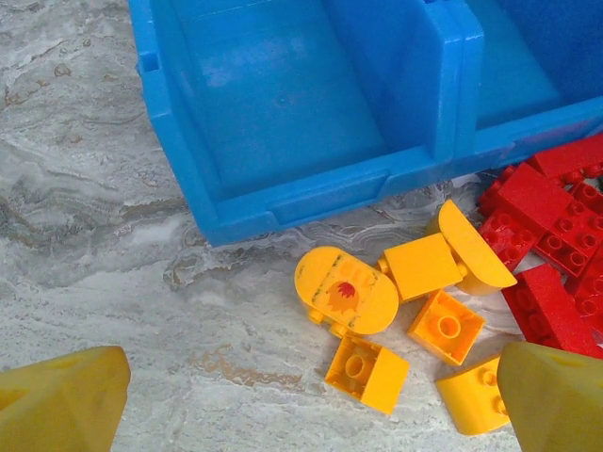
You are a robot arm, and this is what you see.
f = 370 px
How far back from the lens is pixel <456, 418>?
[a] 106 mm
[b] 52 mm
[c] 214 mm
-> [c]
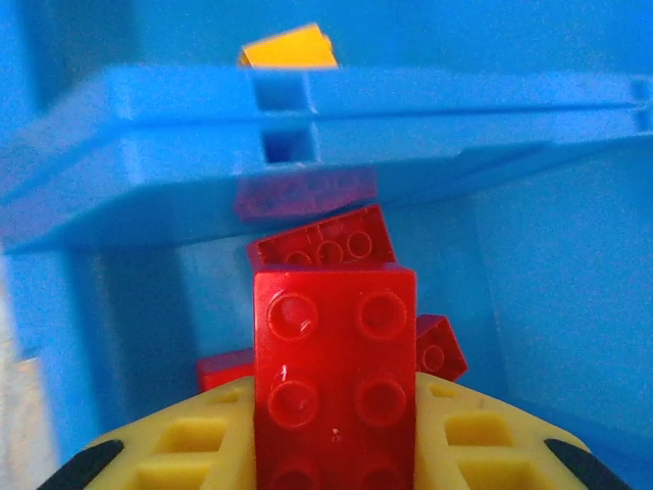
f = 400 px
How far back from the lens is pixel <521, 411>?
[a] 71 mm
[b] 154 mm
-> [a]
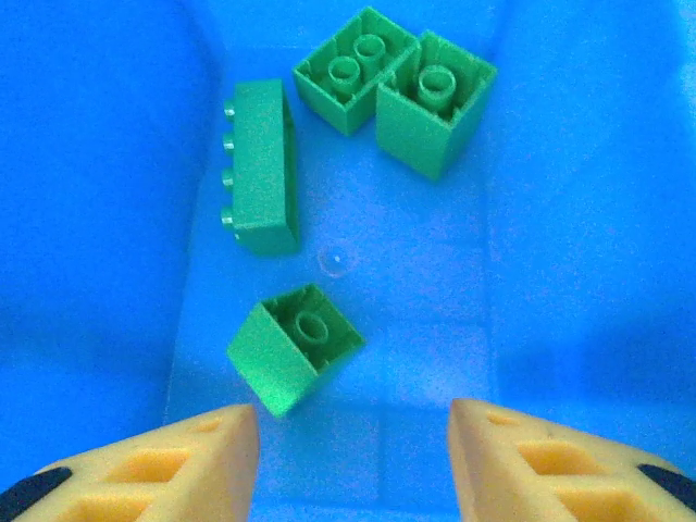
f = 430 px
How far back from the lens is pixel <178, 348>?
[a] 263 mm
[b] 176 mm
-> [b]
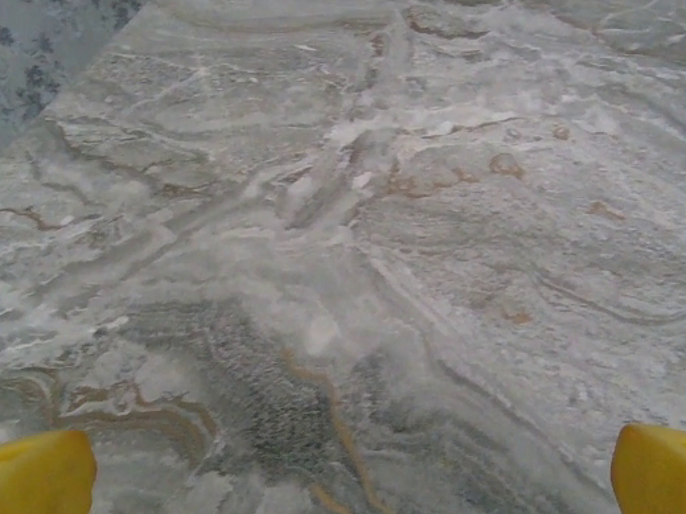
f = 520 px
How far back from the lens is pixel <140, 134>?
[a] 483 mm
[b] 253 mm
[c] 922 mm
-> [b]
